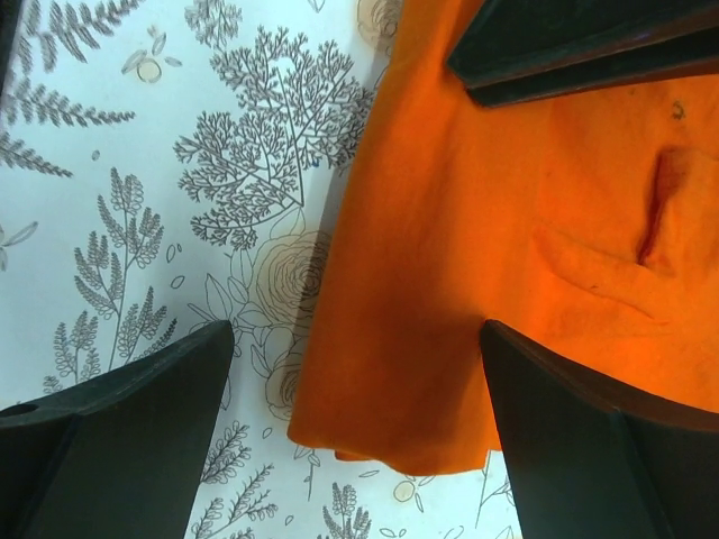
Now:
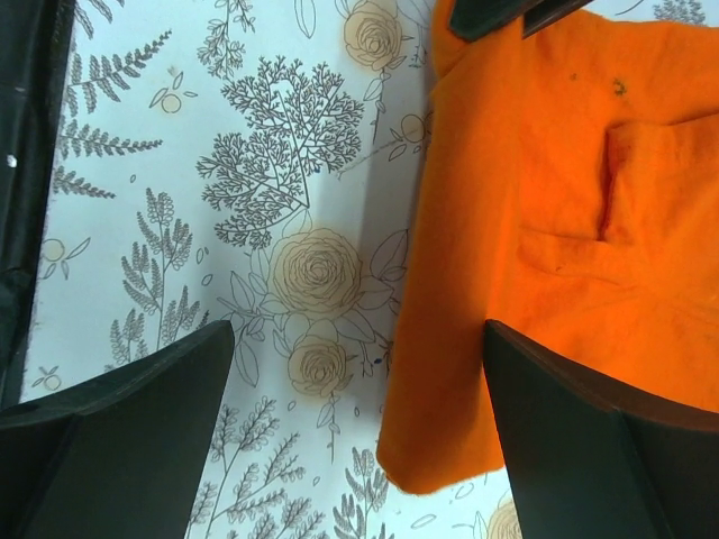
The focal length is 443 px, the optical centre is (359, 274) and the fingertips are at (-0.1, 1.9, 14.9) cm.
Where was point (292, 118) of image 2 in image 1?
[291, 101]
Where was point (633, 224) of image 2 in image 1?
[675, 255]
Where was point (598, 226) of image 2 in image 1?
[638, 251]
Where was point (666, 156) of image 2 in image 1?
[715, 192]
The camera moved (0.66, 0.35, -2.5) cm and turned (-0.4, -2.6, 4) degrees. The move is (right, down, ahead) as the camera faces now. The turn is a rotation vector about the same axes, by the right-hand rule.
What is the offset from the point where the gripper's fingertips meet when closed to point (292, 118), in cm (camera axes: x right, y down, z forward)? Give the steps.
Match in image 1: (291, 101)
Lens distortion: small
With the camera's turn undone = (291, 101) rotated by (0.4, 2.6, -4) degrees = (299, 103)
Shift in y = 103 - 118 = -15 px
Pixels from centre = 103 - 274 = -171 px
Depth = (focal length * move down - pixels from centre * move ahead) / shift = (443 * 0.35 - (-171) * (-2.5)) / (-15) = (155.05 - 427.5) / (-15) = -272.45 / (-15) = 18.2 cm
Right of the camera = (x - centre x) * depth / focal length = (292 - 359) * 18.2 / 443 = -2.8 cm
Down from the camera = (y - centre y) * depth / focal length = (118 - 274) * 18.2 / 443 = -6.4 cm
Offset = (right, down, depth) - fingertips = (-2.8, -6.4, 18.2) - (-0.1, 1.9, 14.9) = (-2.7, -8.3, 3.3) cm
Between the fingers? no
